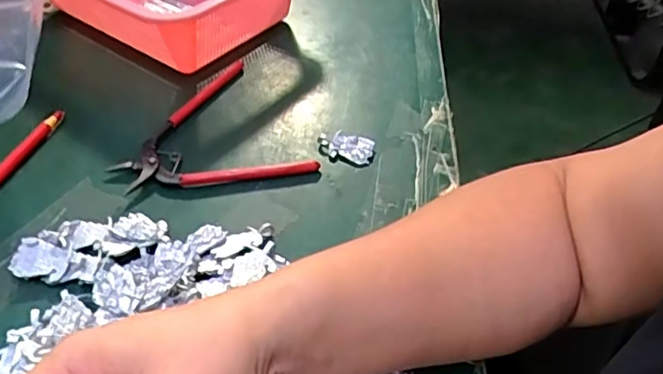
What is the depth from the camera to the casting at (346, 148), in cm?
45.0
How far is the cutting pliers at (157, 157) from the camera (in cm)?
47.1
